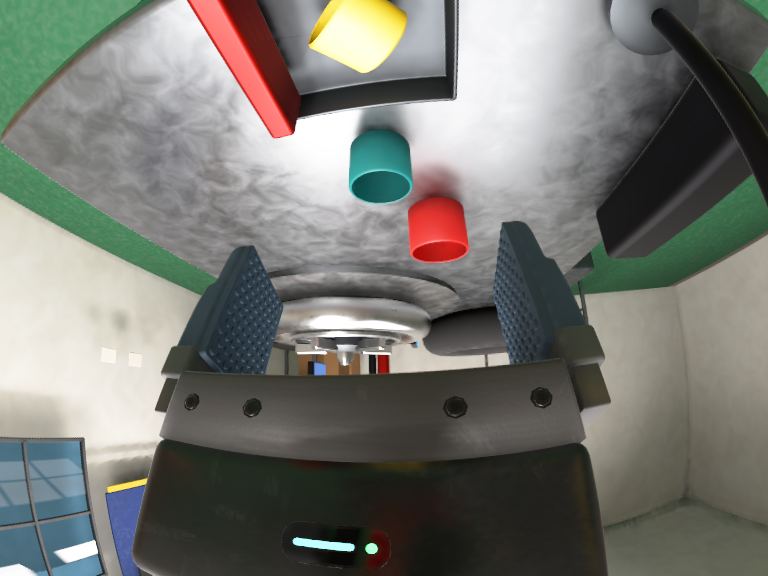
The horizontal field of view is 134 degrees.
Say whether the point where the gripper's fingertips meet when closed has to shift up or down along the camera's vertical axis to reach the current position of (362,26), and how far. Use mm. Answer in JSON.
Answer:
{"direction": "up", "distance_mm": 193}

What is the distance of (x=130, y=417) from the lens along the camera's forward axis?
2.529 meters

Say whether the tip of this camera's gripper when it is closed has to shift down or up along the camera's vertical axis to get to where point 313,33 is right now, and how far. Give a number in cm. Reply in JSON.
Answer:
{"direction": "up", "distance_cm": 22.4}

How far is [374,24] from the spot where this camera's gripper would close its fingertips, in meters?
0.208

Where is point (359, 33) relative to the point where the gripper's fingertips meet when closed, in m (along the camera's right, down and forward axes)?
(-0.017, -0.189, 0.069)

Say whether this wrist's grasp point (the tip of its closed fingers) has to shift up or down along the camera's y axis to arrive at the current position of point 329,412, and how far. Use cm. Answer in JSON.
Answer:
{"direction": "down", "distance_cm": 3.3}

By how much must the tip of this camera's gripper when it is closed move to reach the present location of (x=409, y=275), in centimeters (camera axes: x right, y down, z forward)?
(7.7, -2.9, 82.5)

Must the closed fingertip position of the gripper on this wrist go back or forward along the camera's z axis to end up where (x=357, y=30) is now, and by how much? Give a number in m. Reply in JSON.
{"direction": "forward", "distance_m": 0.067}

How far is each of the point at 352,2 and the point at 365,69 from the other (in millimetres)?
65

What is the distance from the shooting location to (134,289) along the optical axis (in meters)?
2.843

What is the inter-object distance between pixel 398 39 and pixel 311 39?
0.268ft

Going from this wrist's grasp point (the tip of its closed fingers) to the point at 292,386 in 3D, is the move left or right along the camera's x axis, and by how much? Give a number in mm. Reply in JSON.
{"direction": "left", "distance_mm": 18}

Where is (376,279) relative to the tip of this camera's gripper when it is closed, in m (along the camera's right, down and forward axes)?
(-0.020, -0.017, 0.819)

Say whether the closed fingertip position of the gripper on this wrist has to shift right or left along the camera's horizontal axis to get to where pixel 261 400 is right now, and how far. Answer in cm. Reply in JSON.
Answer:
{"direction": "left", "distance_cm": 2.5}

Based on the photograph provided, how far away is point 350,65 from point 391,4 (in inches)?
2.62

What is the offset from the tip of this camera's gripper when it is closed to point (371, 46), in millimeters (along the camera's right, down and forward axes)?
(-8, -184, 81)

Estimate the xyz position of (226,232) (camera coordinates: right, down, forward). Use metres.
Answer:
(-0.354, -0.125, 0.674)

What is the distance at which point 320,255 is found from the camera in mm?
833

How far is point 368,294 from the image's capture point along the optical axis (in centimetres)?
107.6

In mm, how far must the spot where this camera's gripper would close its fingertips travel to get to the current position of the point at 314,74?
297
